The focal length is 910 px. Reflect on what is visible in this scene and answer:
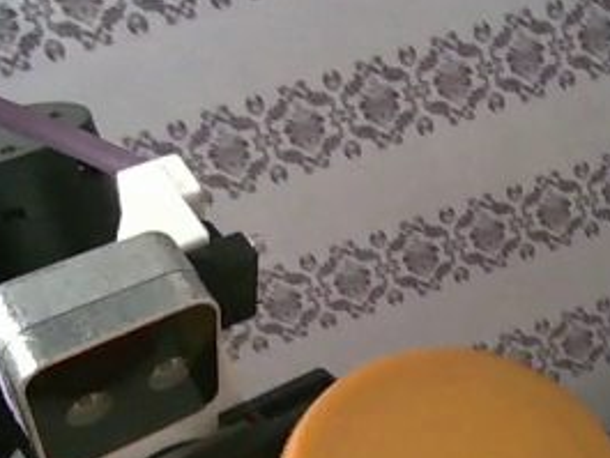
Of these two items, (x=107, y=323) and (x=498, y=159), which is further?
(x=498, y=159)

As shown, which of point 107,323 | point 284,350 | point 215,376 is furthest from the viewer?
point 284,350

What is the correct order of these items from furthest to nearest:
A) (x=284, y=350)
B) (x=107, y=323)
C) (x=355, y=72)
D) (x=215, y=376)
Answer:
(x=284, y=350) > (x=355, y=72) > (x=215, y=376) > (x=107, y=323)

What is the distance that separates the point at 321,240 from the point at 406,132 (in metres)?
0.109

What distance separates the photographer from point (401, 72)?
692 millimetres

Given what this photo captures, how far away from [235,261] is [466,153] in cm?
54.2

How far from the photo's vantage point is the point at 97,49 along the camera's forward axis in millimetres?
654

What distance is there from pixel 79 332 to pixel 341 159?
54.2 centimetres

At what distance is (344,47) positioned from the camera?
67.8 centimetres

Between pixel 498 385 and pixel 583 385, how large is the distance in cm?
76.8

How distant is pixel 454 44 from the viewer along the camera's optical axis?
0.690 m

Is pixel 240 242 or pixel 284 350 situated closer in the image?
pixel 240 242

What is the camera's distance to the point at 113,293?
0.183m

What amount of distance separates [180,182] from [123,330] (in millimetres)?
52

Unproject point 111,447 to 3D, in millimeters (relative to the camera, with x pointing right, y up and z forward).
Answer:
(-43, -49, 203)

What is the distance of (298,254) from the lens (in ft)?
2.395

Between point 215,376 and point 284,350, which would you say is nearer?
point 215,376

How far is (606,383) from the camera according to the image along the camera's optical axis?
0.824m

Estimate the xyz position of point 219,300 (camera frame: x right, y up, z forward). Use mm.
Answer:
(-19, -16, 202)

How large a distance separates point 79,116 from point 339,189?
44.7 centimetres

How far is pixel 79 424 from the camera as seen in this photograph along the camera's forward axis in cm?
19.0

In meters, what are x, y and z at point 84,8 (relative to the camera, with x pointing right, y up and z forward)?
(-0.148, 0.148, 0.643)

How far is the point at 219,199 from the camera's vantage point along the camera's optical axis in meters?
0.705
